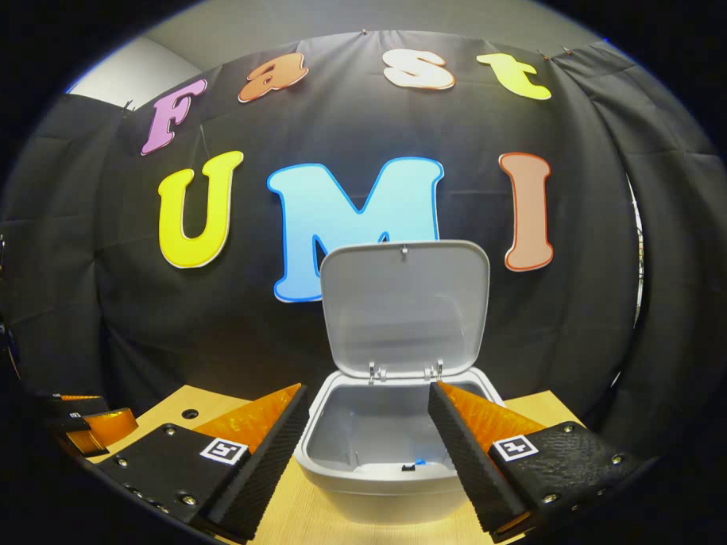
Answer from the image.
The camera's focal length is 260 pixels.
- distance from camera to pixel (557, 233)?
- It's roughly 435 mm from the lens.
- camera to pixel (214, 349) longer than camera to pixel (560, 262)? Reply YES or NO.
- YES
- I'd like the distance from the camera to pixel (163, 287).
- About 506 mm.
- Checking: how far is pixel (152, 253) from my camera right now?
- 495 mm, roughly.
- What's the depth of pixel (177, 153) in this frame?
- 481 mm.
